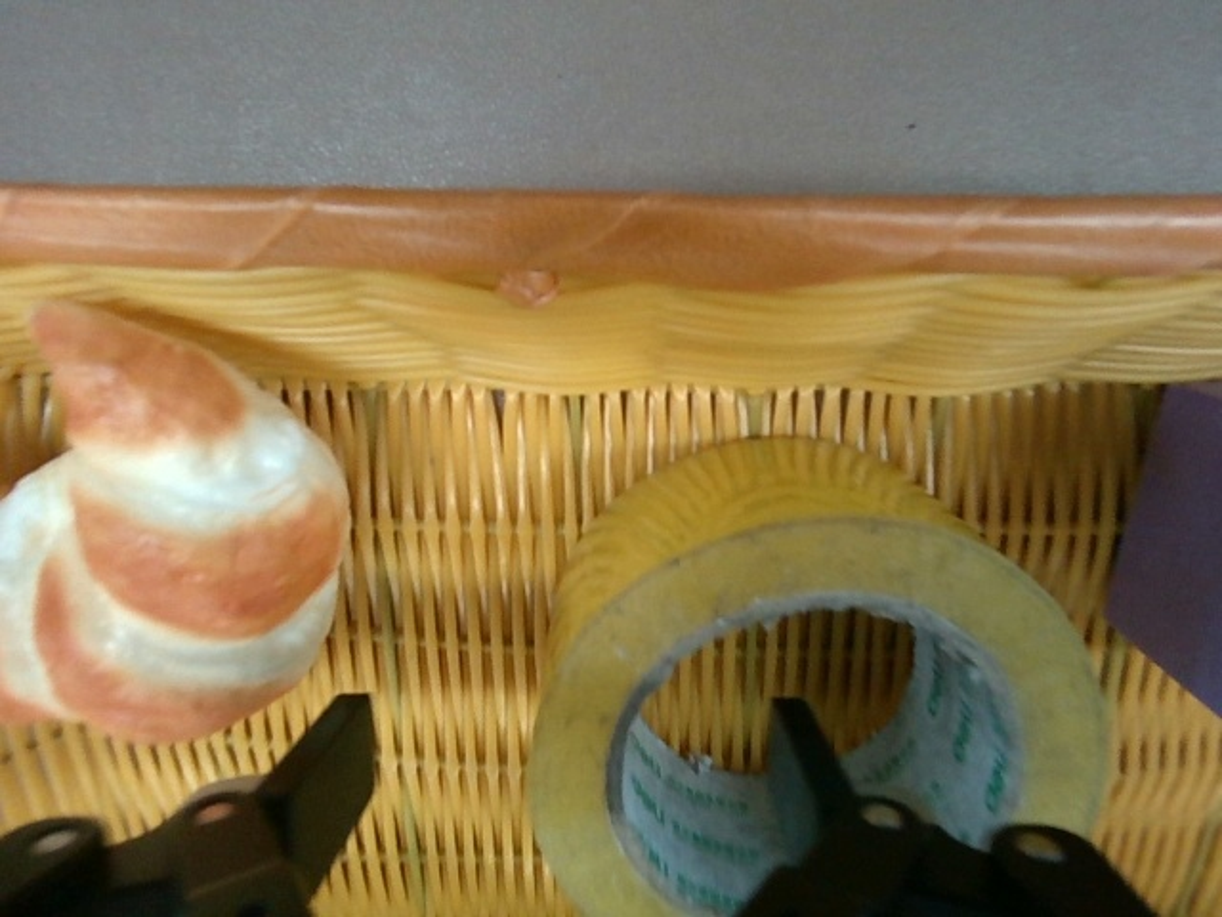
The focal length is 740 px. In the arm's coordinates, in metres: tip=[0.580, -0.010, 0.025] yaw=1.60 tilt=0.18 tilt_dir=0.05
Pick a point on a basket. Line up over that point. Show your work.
Basket: pixel (499, 358)
Where the gripper would land: (570, 746)
Error right in the picture ≈ -0.011 m
Error up in the picture ≈ 0.086 m
Picture right, in the arm's axes = (cos(yaw), sin(yaw)) = (cos(1.60), sin(1.60)) = (-0.029, 1.000)
Picture up, in the arm's axes = (-sin(yaw), cos(yaw)) = (-1.000, -0.029)
Move = error right × picture right + error up × picture up = -0.011 × (-0.029, 1.000) + 0.086 × (-1.000, -0.029) = (-0.086, -0.013) m
New position = tip + move = (0.580, -0.010) + (-0.086, -0.013) = (0.494, -0.023) m
Distance to move = √((-0.086)² + (-0.013)²) = 0.087 m
Lined up to begin with (within 0.02 m)? 0.087 ≥ 0.02, so no
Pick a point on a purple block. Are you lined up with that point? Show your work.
Purple block: pixel (1165, 602)
Where the gripper would land: (570, 746)
Error right in the picture ≈ 0.132 m
Error up in the picture ≈ 0.029 m
Picture right, in the arm's axes = (cos(yaw), sin(yaw)) = (cos(1.60), sin(1.60)) = (-0.029, 1.000)
Picture up, in the arm's axes = (-sin(yaw), cos(yaw)) = (-1.000, -0.029)
Move = error right × picture right + error up × picture up = 0.132 × (-0.029, 1.000) + 0.029 × (-1.000, -0.029) = (-0.033, 0.131) m
New position = tip + move = (0.580, -0.010) + (-0.033, 0.131) = (0.547, 0.121) m
Distance to move = √((-0.033)² + 0.131²) = 0.135 m
Lined up (within 0.02 m)? 0.135 ≥ 0.02, so no
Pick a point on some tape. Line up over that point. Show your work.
Tape: pixel (757, 530)
Where the gripper would land: (570, 746)
Error right in the picture ≈ 0.035 m
Error up in the picture ≈ 0.059 m
Picture right, in the arm's axes = (cos(yaw), sin(yaw)) = (cos(1.60), sin(1.60)) = (-0.029, 1.000)
Picture up, in the arm's axes = (-sin(yaw), cos(yaw)) = (-1.000, -0.029)
Move = error right × picture right + error up × picture up = 0.035 × (-0.029, 1.000) + 0.059 × (-1.000, -0.029) = (-0.060, 0.033) m
New position = tip + move = (0.580, -0.010) + (-0.060, 0.033) = (0.520, 0.023) m
Distance to move = √((-0.060)² + 0.033²) = 0.068 m
Lined up to begin with (within 0.02 m)? 0.068 ≥ 0.02, so no
